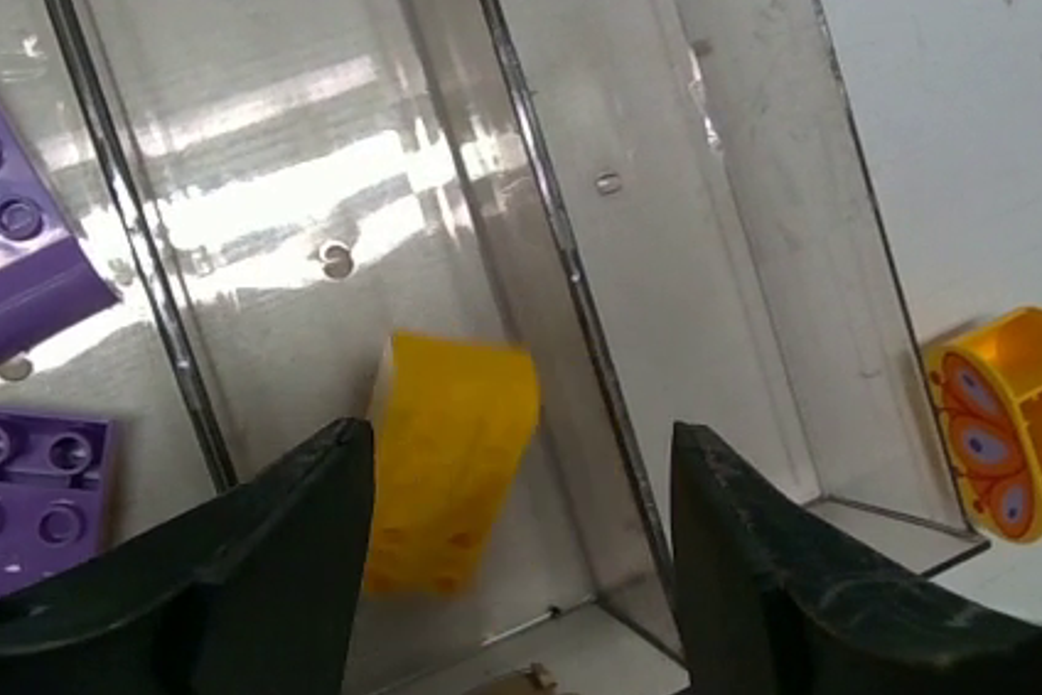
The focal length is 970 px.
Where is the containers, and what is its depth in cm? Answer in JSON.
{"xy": [694, 180], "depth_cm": 27.9}
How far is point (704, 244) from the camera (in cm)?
28.0
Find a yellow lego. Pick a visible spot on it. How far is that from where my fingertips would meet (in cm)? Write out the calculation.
Where the fingertips would meet: at (516, 444), depth: about 14.9 cm
Yellow lego: at (453, 462), depth: about 19.9 cm
Ahead = object depth - fingertip depth = 19.9 - 14.9 = 5.0 cm
Right of the fingertips: about -1.5 cm
Down from the fingertips: about 0.9 cm
Distance = sqrt(ahead^2 + right^2 + down^2) = sqrt(5.0^2 + (-1.5)^2 + 0.9^2) = 5.3 cm
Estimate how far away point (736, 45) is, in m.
0.262
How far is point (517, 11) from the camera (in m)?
0.262
